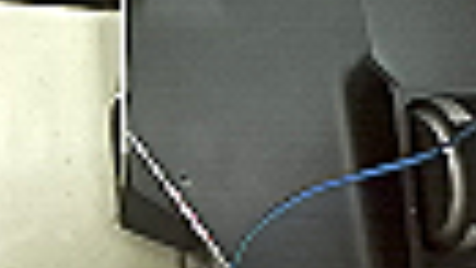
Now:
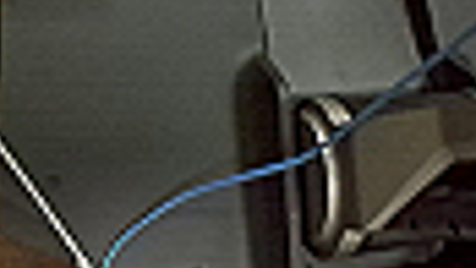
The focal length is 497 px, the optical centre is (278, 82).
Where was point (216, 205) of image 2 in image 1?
[334, 201]
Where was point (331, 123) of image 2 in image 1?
[451, 122]
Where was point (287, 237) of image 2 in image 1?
[405, 233]
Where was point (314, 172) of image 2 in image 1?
[431, 171]
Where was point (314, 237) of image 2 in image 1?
[433, 233]
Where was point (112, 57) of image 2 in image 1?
[231, 61]
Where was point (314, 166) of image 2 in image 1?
[431, 166]
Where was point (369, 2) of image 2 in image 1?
[465, 2]
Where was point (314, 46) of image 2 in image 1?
[414, 47]
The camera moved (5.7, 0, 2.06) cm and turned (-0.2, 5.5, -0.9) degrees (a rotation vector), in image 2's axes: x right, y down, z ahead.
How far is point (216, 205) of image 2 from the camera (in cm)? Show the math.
Match in image 1: (334, 201)
Lens distortion: small
Corrected for the turn = (334, 201) rotated by (0.2, -5.5, 0.9) degrees = (284, 199)
Shift in x = 284 - 216 = 68 px
Pixels from centre = 284 - 278 = 6 px
Depth = (focal length × move right - pixels from centre × move ahead) / shift = (497 × 5.7 - 6 × 2.06) / 68 = (2832.9 - 12.36) / 68 = 2820.54 / 68 = 41.5 cm
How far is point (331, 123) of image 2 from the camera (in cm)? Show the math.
Match in image 1: (451, 122)
Lens distortion: small
Corrected for the turn = (451, 122) rotated by (0.2, -5.5, 0.9) degrees = (398, 121)
Shift in x = 398 - 331 = 67 px
Pixels from centre = 398 - 278 = 120 px
Depth = (focal length × move right - pixels from centre × move ahead) / shift = (497 × 5.7 - 120 × 2.06) / 67 = (2832.9 - 247.2) / 67 = 2585.7 / 67 = 38.6 cm
